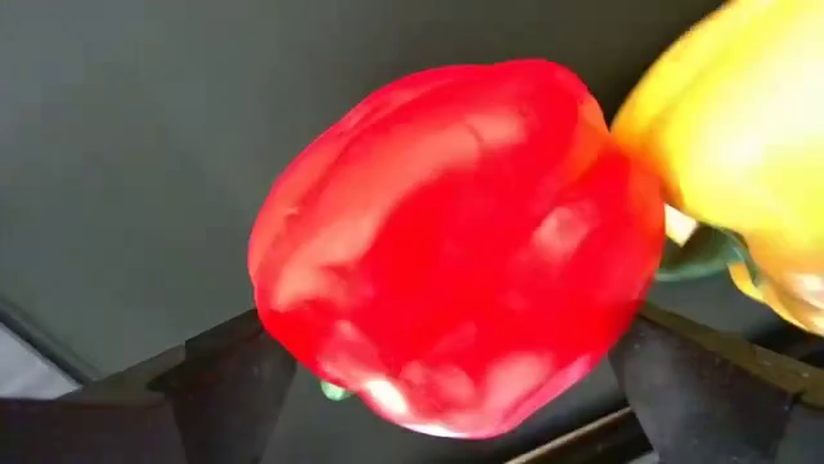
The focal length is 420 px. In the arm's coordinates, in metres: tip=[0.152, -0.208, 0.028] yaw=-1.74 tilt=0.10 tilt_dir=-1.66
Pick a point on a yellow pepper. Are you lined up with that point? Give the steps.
Yellow pepper: at (746, 154)
Where the gripper would land: (454, 309)
Offset right in the picture: about 0.053 m
Offset up in the picture: about 0.042 m
Picture right, in the arm's axes = (cos(yaw), sin(yaw)) = (cos(-1.74), sin(-1.74)) = (-0.168, -0.986)
Picture up, in the arm's axes = (-sin(yaw), cos(yaw)) = (0.986, -0.168)
Move = offset right * picture right + offset up * picture up = 0.053 * (-0.168, -0.986) + 0.042 * (0.986, -0.168) = (0.033, -0.059) m
Goal = tip + move = (0.152, -0.208) + (0.033, -0.059) = (0.185, -0.267) m
Distance to move = sqrt(0.033^2 + (-0.059)^2) = 0.068 m
Lined up (within 0.02 m)? 0.068 >= 0.02, so no
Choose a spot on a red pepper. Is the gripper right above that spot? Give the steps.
Red pepper: at (449, 245)
Where the gripper would land: (454, 309)
Offset right in the picture: about -0.008 m
Offset up in the picture: about 0.030 m
Picture right, in the arm's axes = (cos(yaw), sin(yaw)) = (cos(-1.74), sin(-1.74)) = (-0.168, -0.986)
Picture up, in the arm's axes = (-sin(yaw), cos(yaw)) = (0.986, -0.168)
Move = offset right * picture right + offset up * picture up = -0.008 * (-0.168, -0.986) + 0.030 * (0.986, -0.168) = (0.031, 0.003) m
Goal = tip + move = (0.152, -0.208) + (0.031, 0.003) = (0.183, -0.205) m
Distance to move = sqrt(0.031^2 + 0.003^2) = 0.031 m
Lined up (within 0.02 m)? 0.031 >= 0.02, so no
